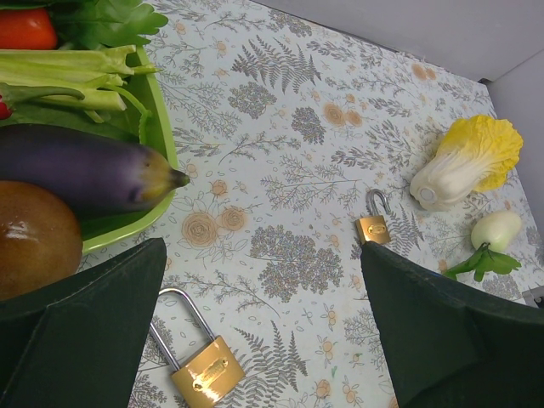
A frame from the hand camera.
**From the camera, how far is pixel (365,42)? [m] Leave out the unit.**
0.618

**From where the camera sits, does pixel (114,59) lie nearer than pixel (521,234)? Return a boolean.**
true

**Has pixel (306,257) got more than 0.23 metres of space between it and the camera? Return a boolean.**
true

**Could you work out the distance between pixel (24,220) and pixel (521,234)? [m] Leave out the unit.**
0.800

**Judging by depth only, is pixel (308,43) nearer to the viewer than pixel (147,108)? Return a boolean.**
false

